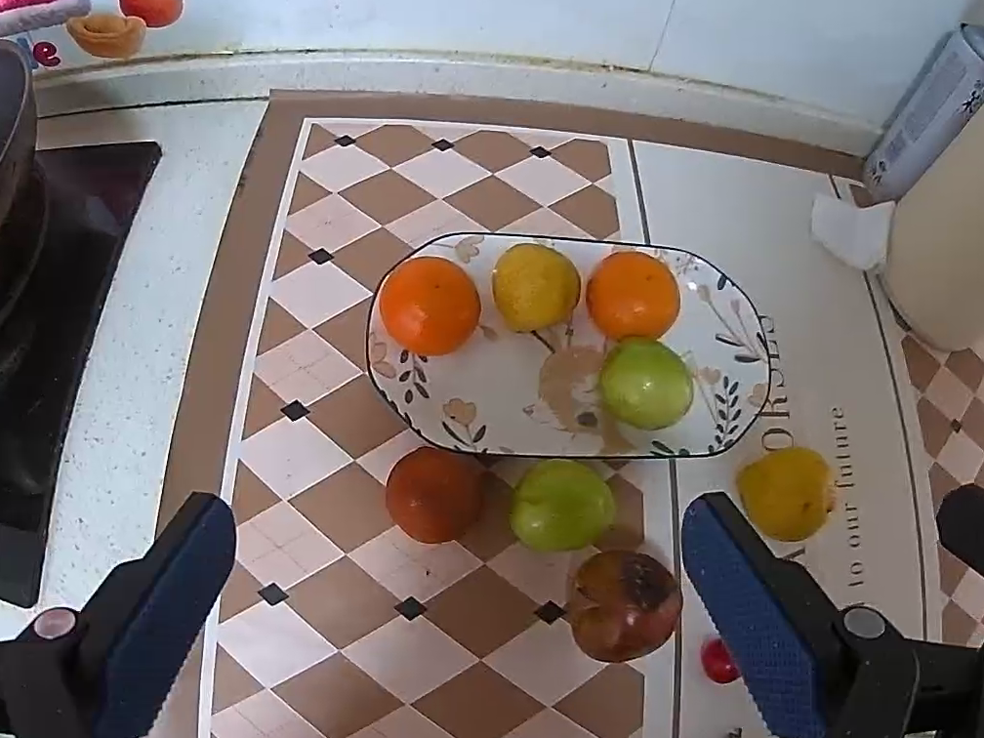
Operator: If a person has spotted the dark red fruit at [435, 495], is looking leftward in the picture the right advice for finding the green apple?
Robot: no
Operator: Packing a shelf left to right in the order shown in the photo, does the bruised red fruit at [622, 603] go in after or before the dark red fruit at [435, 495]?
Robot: after
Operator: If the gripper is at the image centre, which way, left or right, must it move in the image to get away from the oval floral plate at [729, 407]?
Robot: left
